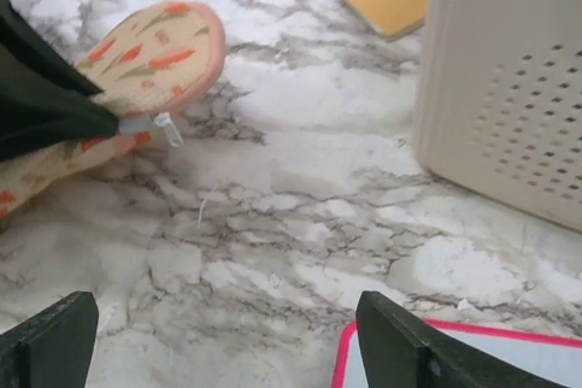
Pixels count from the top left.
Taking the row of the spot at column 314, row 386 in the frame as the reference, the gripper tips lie above it.
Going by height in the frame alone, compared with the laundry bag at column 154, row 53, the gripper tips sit lower.
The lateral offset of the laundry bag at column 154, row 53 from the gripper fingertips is 1.9 in to the left.
